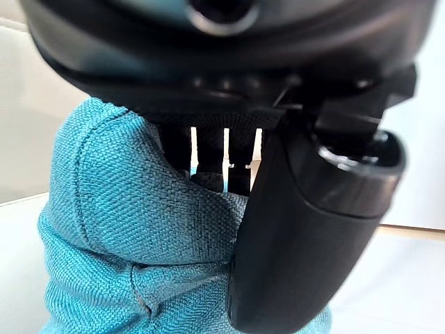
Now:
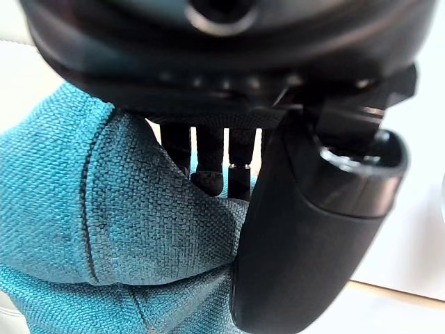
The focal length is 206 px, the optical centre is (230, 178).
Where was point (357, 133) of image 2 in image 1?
on the gripper
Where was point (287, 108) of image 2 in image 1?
on the gripper
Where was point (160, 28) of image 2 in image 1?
on the gripper
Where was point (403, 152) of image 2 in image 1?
on the gripper
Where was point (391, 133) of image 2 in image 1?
on the gripper
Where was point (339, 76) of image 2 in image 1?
on the gripper
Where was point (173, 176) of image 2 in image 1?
moved
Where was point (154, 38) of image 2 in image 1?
on the gripper
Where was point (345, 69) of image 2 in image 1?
on the gripper
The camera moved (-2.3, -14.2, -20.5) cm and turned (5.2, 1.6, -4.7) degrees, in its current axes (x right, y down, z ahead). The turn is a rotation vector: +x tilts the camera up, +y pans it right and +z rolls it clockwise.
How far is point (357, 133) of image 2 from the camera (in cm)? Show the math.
Match in image 1: it moves with the camera, so can't triangulate
Estimated depth: about 4.9 cm
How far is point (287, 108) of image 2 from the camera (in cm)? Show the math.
Match in image 1: it moves with the camera, so can't triangulate
Estimated depth: about 5.5 cm
